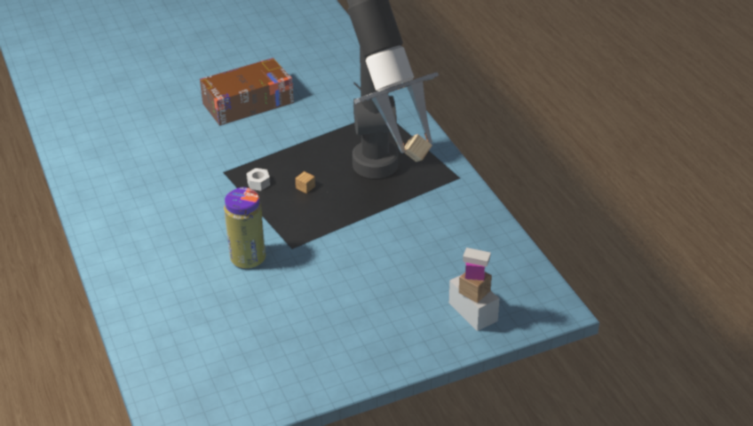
Operator: What's the depth of the box at pixel (246,91) in this frame (m)? Round it.
Robot: Maybe 2.4 metres.
Operator: From the camera, how far is the nut at pixel (258,179) (m)? Round it.
Robot: 2.2 metres.
Operator: What is the depth separation between the spot at (249,101) and the spot at (659,332), the farther of the two (m)? Round it.
Robot: 0.9 metres behind.
Operator: Say how much deeper the spot at (284,100) sits than the block at pixel (476,256). I need it in m. Round it.
Robot: 0.6 metres behind.
Operator: How much distance lies between the spot at (583,115) and the nut at pixel (258,179), point to point (m)? Round it.
Robot: I get 2.1 metres.
